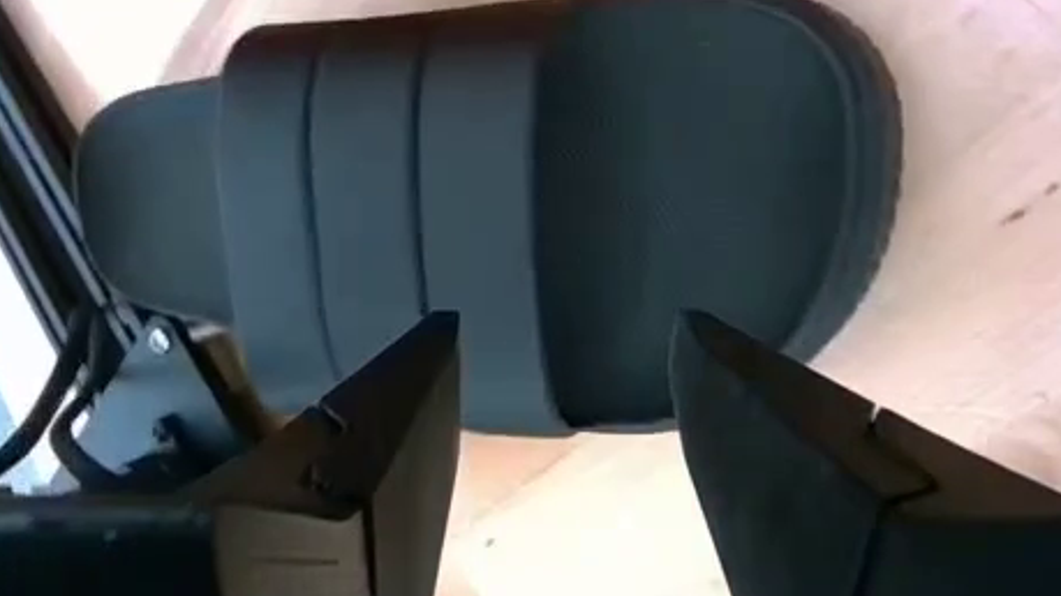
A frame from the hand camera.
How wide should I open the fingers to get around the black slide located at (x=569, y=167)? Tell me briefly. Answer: roughly 92 millimeters
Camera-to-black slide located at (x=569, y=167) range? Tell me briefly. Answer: Around 148 millimeters.
